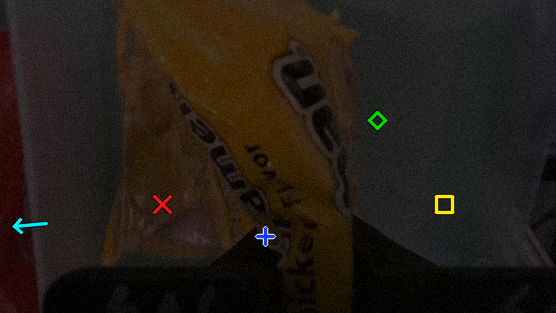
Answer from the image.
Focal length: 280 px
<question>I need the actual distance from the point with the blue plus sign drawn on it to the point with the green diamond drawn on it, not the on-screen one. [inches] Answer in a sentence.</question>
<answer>The actual distance between the point with the blue plus sign drawn on it and the point with the green diamond drawn on it is close to 6.5 inches.</answer>
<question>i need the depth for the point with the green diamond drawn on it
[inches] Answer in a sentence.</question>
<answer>The z-distance from the camera to the point with the green diamond drawn on it is 8.0 inches.</answer>
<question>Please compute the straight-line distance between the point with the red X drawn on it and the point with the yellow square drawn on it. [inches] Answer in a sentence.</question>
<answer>In the real scene, the point with the red X drawn on it and the point with the yellow square drawn on it are separated by 8.9 inches, point to point.</answer>
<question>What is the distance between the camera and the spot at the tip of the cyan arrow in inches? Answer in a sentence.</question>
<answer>The estimated depth of the spot at the tip of the cyan arrow from the camera is 4.8 inches.</answer>
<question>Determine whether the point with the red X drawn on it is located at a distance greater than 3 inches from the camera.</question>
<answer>Yes.</answer>
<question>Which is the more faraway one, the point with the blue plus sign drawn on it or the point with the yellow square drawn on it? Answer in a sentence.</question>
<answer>Comparing the point with the blue plus sign drawn on it with the point with the yellow square drawn on it, the object at greater depth is the point with the yellow square drawn on it.</answer>
